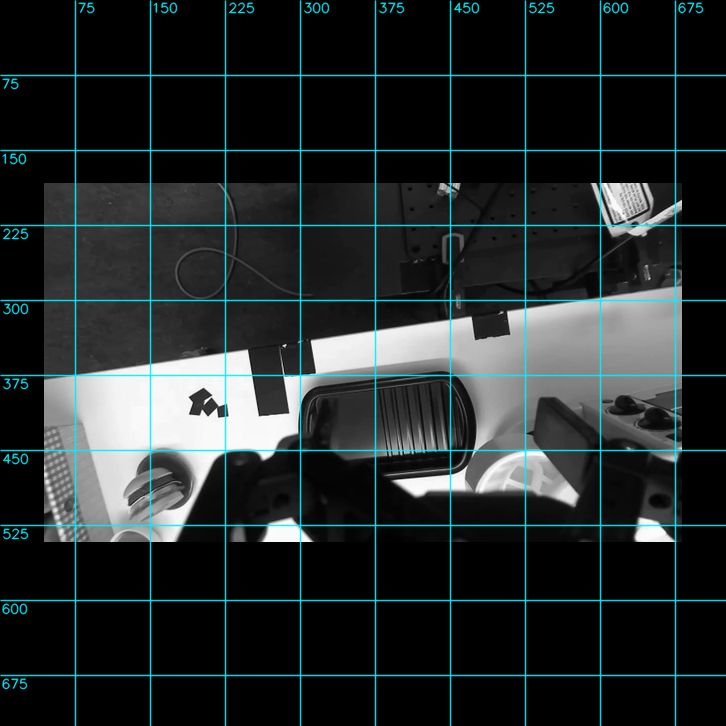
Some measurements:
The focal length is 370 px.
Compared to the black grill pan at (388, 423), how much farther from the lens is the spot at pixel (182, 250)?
approx. 0.901 m
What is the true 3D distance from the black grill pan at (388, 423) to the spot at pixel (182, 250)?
approx. 1.306 m
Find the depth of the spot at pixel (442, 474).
approx. 0.559 m
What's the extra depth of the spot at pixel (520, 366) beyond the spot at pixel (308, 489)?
approx. 0.434 m
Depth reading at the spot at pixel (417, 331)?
approx. 0.553 m
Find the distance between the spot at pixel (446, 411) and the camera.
approx. 0.558 m
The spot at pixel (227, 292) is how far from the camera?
approx. 1.480 m
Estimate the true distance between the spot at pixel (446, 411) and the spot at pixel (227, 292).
approx. 1.200 m
